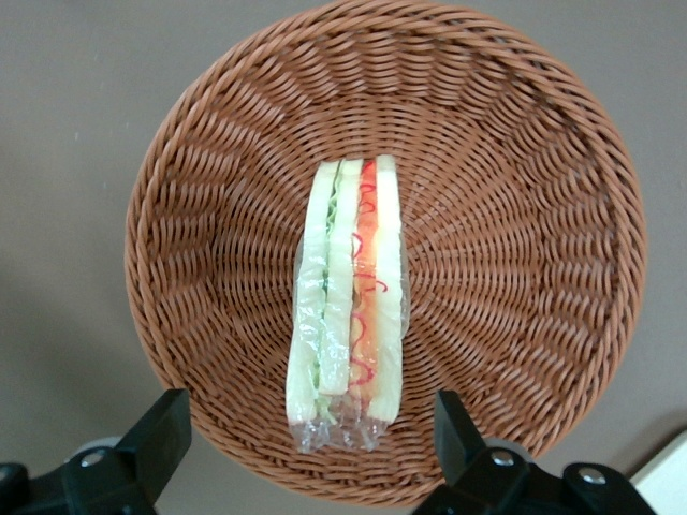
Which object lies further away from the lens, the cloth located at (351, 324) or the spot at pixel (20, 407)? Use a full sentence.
I don't see any cloth in this image.
